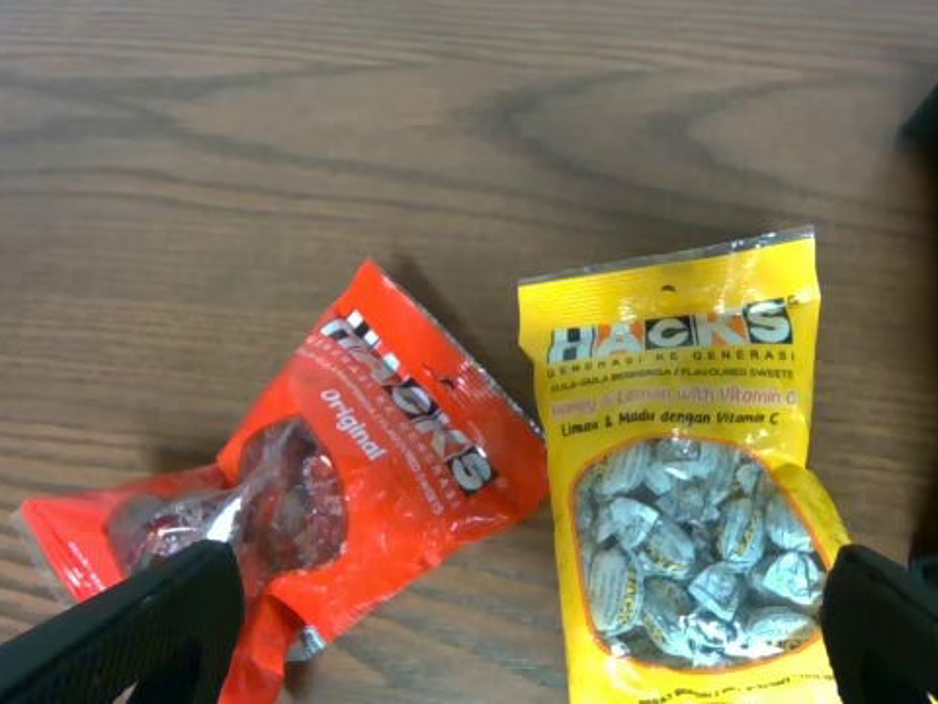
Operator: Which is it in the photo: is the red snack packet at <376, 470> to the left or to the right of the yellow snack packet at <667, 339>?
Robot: left
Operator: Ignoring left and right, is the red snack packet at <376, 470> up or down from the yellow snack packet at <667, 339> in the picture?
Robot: down
